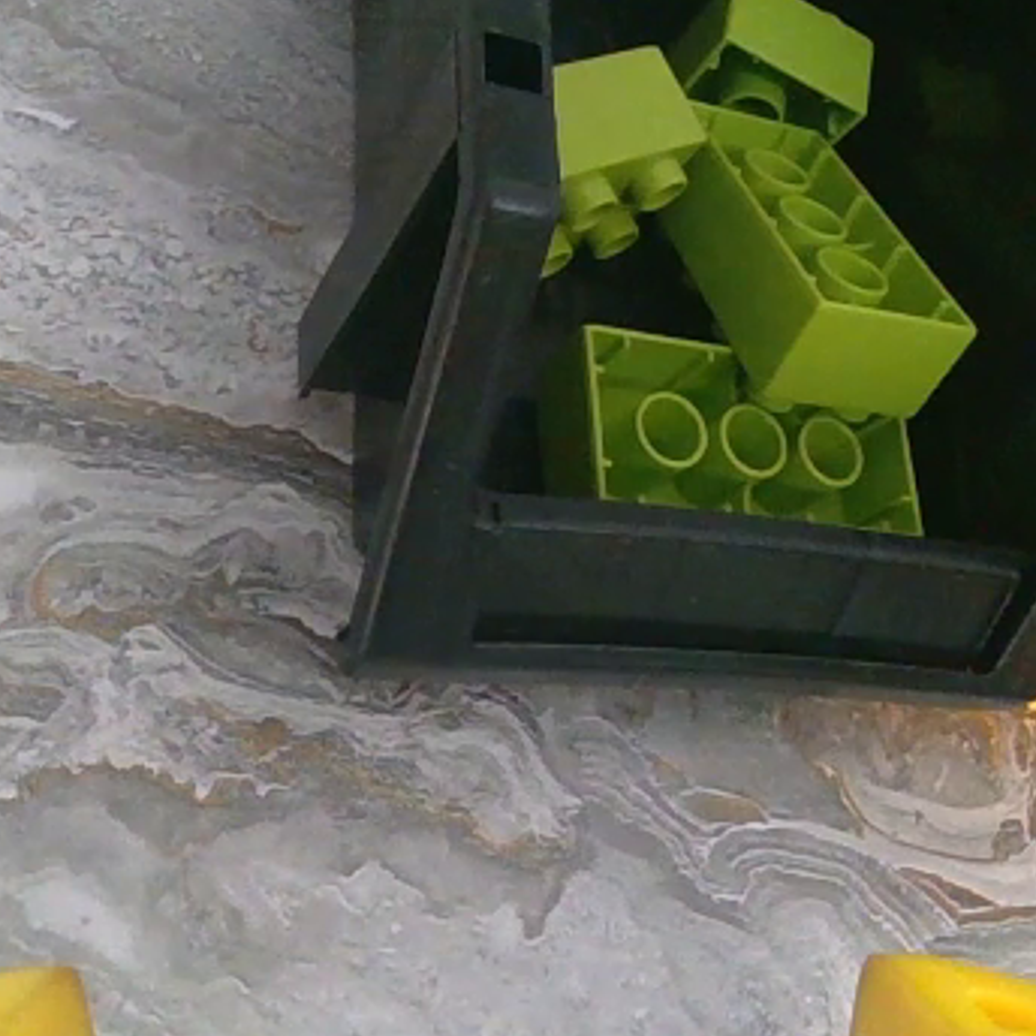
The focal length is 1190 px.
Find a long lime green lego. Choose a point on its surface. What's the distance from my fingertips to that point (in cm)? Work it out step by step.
Where the fingertips would meet: pixel (465, 1027), depth ≈ 9.3 cm
Long lime green lego: pixel (772, 55), depth ≈ 21.2 cm
Ahead = object depth - fingertip depth = 21.2 - 9.3 = 11.9 cm
Right of the fingertips ≈ 5.7 cm
Down from the fingertips ≈ -13.0 cm
Total distance = √(ahead² + right² + down²) = √(11.9² + 5.7² + (-13.0)²) = 18.5 cm
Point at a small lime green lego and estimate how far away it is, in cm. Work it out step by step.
Location: (624, 121)
Edge pixels: (620, 250), (632, 48)
Apparent span = √((632 - 620)² + (250 - 48)²) = 202 px
Actual span ≈ 3.3 cm
Distance from the camera = focal length × actual span / apparent span = 1190 × 3.3 / 202 = 19.4 cm
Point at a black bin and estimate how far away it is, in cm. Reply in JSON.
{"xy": [1025, 143], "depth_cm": 19.3}
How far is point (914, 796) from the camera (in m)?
0.220
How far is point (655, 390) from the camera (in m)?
0.195
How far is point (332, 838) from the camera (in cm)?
17.7
